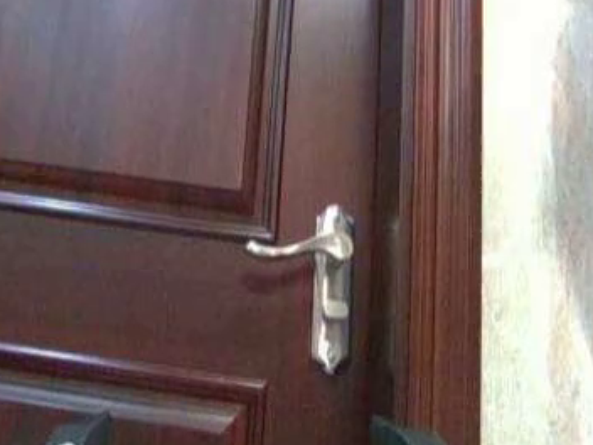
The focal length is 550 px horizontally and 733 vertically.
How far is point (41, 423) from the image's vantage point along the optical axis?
0.574 meters

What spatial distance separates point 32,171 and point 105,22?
17.2 centimetres

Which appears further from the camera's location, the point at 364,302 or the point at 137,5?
the point at 137,5

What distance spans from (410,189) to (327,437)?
22.1cm

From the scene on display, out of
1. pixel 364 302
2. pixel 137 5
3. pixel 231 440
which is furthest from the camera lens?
pixel 137 5

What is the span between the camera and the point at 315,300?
639mm

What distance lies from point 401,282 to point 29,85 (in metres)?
0.480

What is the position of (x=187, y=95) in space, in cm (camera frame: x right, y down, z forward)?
(-13.7, -11.9, 67.5)

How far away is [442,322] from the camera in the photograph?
21.35 inches

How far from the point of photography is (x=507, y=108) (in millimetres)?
615

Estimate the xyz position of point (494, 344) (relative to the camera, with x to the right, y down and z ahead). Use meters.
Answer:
(0.189, 0.090, 0.561)

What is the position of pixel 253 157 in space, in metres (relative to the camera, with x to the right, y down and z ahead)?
(-0.055, -0.059, 0.669)

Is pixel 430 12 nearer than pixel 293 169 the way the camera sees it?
Yes

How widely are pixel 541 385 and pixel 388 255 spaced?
17.1 cm

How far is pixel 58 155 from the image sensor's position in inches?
25.08

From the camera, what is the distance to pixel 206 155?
66.2cm

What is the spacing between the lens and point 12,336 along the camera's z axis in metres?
0.587

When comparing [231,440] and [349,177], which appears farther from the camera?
[349,177]

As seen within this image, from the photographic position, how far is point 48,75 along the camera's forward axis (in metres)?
0.657

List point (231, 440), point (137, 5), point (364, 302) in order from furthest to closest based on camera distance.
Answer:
point (137, 5) > point (364, 302) > point (231, 440)

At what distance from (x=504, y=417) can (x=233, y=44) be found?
0.440 m

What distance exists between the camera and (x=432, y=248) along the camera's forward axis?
22.09 inches

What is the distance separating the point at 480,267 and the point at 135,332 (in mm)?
369
